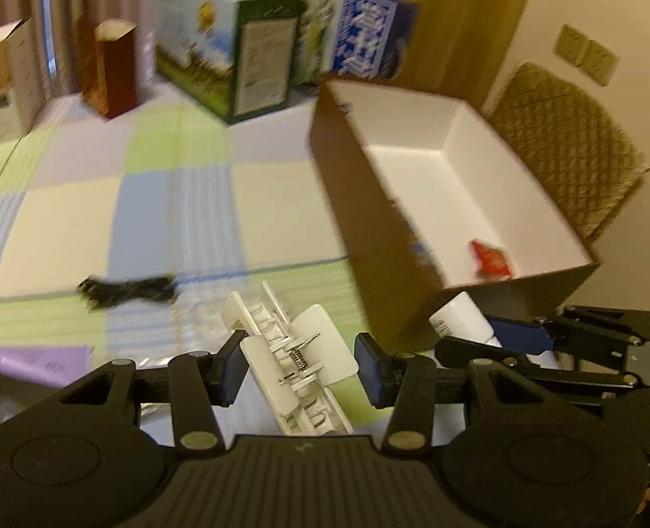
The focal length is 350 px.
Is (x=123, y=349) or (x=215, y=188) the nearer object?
(x=123, y=349)

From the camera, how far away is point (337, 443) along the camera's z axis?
61mm

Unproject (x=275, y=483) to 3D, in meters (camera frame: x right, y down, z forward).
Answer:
(-0.008, 0.036, 0.050)

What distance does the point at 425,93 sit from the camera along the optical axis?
1.534ft

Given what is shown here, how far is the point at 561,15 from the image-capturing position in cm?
55.1

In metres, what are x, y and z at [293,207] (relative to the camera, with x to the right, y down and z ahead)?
(-0.037, -0.067, 0.415)

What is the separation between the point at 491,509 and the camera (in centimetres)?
4.1

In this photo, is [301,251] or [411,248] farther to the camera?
[301,251]

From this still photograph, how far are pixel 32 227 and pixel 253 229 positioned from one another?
271 mm

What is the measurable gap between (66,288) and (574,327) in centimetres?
43.0

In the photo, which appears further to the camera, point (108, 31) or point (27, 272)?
point (108, 31)

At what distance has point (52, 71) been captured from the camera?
91.8 centimetres

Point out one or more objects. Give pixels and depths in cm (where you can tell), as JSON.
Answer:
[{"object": "small metal spring", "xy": [298, 361], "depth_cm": 14.6}, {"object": "bundled black cable", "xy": [127, 288]}, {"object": "flat purple packet", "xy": [34, 362], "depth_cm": 21.3}]

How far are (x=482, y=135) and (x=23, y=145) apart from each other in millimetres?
716

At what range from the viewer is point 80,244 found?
0.314m

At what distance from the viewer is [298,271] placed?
359mm

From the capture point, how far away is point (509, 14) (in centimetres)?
64.7

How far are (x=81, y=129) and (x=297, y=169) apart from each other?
0.357 metres
